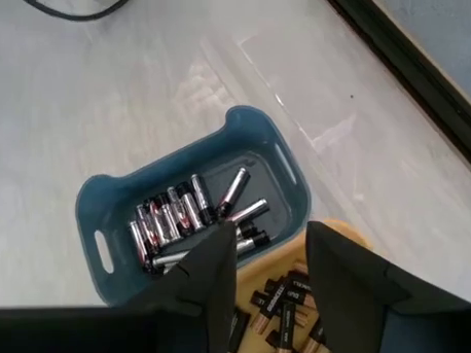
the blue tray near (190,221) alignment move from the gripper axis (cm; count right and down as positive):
(-5.1, +6.8)
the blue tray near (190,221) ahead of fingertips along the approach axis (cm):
15.0
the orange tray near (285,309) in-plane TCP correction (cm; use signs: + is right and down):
(+2.2, +11.0)
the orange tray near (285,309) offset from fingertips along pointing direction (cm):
9.4
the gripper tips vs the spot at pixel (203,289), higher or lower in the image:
higher
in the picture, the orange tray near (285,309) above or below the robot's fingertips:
below
